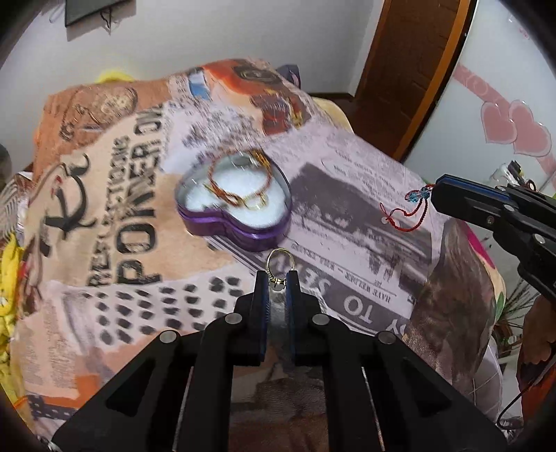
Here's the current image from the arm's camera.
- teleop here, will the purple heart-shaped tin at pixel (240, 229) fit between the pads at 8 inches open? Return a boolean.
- true
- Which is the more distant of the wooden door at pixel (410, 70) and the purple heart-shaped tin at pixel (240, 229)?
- the wooden door
